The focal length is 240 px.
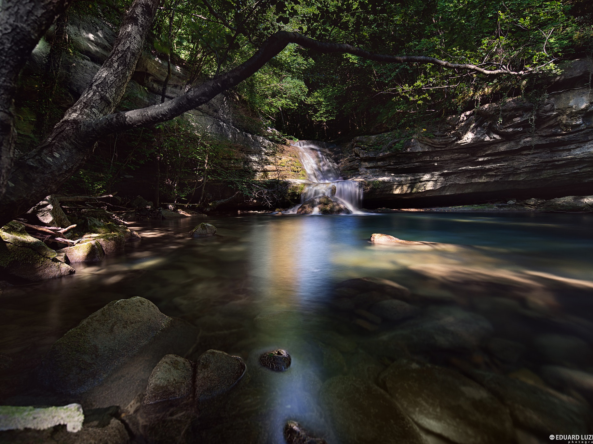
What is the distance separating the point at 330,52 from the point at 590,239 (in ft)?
27.1

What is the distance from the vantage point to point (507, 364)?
5.73 feet

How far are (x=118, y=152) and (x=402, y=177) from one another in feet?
45.1

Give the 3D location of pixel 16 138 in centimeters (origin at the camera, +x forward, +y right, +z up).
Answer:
(142, -178, 53)

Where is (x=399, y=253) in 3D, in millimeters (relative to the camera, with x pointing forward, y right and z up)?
(4842, 1996, -611)

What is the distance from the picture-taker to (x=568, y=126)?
10.7 m

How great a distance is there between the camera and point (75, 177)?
7072mm

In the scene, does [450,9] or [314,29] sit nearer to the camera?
[314,29]

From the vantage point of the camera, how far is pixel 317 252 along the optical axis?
5.26 meters

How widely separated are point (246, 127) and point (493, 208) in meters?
15.0

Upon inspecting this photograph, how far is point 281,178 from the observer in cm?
1468

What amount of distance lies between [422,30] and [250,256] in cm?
1530

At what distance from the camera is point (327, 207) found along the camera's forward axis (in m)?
13.1

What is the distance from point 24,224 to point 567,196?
20.4 metres

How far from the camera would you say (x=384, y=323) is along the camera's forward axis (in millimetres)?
2281

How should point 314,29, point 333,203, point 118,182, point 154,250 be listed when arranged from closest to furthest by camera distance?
point 314,29 < point 154,250 < point 118,182 < point 333,203

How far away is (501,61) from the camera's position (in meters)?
3.96

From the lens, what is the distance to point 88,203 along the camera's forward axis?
23.1 ft

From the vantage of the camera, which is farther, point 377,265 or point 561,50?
point 561,50

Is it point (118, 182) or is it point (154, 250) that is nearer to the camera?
point (154, 250)

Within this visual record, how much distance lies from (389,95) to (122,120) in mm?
17991

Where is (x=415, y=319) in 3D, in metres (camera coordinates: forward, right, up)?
(2.36, 1.11, -0.92)

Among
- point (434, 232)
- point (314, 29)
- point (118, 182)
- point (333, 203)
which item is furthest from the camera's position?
point (333, 203)
